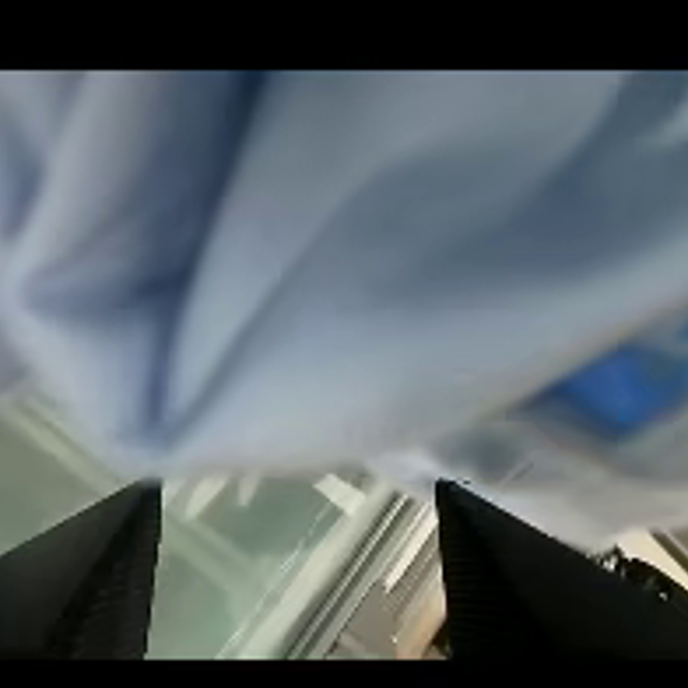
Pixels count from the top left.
Input: How far is the surface at <29, 250> from where the picture was taken?
Output: 15.3 cm
Input: How far away does the surface at <93, 580> sit from the point where this was shot?
Output: 8.2 cm
Input: What's the distance to the surface at <75, 598> from the camera position?
Output: 7.6 cm
Input: Checking: how far is the surface at <1, 356> from my camera right now?
Output: 16.0 cm
Input: How far are the surface at <29, 250> and the surface at <128, 616> from each other?
Output: 8.1 cm
Input: Depth estimate for the surface at <128, 616>, please.
Output: 9.7 cm
Input: What's the range from the camera to the surface at <486, 545>?
Output: 9.3 cm
Input: How far would I have to move to get from the surface at <1, 356> to the surface at <486, 545> in a straight line?
Output: 10.8 cm
